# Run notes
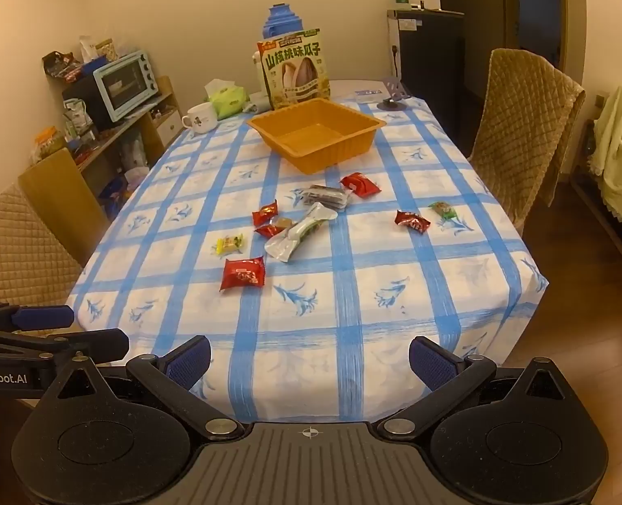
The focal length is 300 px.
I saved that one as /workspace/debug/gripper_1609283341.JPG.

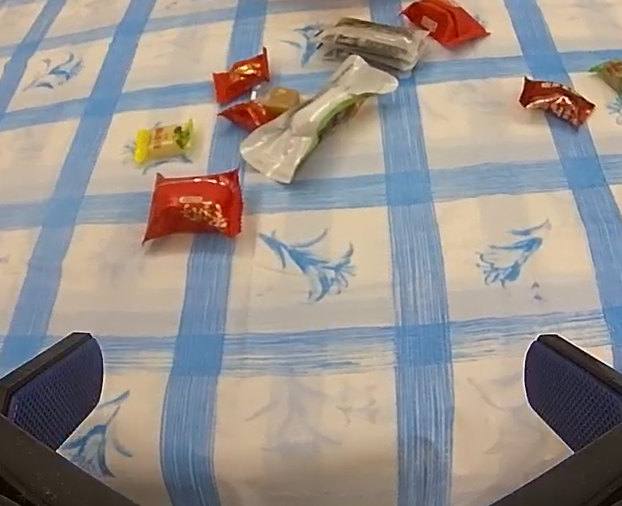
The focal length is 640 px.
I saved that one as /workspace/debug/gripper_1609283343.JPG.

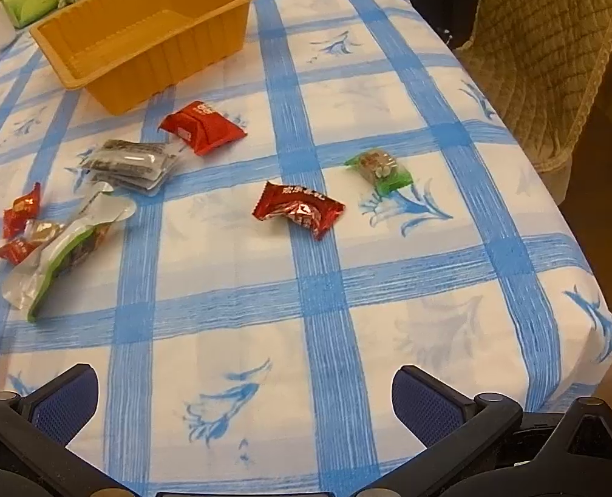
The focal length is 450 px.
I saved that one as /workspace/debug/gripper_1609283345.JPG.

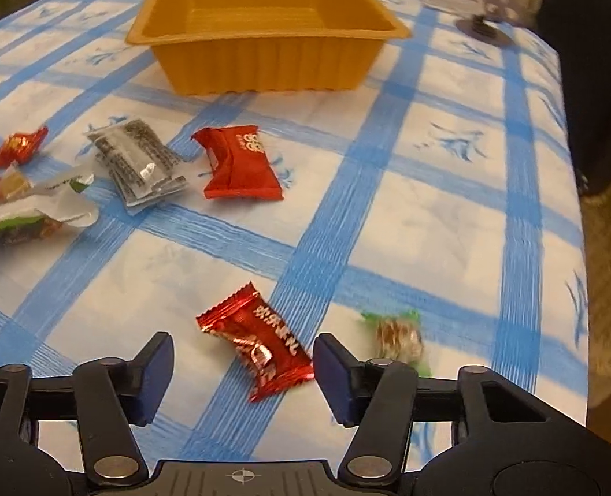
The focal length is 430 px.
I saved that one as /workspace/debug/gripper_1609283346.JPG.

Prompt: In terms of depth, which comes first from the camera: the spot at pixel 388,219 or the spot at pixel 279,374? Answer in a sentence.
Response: Pretty sure it's the spot at pixel 279,374.

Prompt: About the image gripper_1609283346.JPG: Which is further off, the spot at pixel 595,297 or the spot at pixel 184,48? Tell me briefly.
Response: Probably the spot at pixel 595,297.

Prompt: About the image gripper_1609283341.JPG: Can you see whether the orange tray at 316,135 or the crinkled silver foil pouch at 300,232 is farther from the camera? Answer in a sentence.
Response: The orange tray is farther.

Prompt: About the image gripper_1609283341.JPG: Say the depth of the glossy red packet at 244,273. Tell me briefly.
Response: Close to 0.390 m.

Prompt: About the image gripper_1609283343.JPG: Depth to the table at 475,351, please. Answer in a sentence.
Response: I'd say 0.332 m.

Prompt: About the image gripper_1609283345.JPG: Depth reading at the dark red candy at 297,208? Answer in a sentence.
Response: Its depth is about 0.284 m.

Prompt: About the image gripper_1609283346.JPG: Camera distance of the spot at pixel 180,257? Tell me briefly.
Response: Roughly 0.226 m from the viewpoint.

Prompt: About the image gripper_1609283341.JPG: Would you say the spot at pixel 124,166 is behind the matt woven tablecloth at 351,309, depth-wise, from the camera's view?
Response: Yes

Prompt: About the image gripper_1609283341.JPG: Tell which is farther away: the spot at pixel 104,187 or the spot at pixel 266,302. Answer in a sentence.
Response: The spot at pixel 104,187 is the farther one.

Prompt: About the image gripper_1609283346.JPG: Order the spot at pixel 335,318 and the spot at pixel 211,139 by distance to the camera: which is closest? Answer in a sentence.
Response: The spot at pixel 335,318 is nearer.

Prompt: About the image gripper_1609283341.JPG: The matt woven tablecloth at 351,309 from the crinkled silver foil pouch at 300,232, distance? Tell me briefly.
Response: Around 0.138 m.

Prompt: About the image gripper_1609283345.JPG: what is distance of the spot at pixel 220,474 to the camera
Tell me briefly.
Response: Around 0.204 m.

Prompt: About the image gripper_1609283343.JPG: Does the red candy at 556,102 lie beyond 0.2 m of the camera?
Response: Yes

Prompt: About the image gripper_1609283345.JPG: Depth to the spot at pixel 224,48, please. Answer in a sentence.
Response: The spot at pixel 224,48 sits about 0.432 m away.

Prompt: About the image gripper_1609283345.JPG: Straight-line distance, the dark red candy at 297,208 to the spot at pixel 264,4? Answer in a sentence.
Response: The distance is about 0.378 m.

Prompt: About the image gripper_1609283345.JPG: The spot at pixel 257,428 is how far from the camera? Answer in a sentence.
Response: That's 0.218 m.

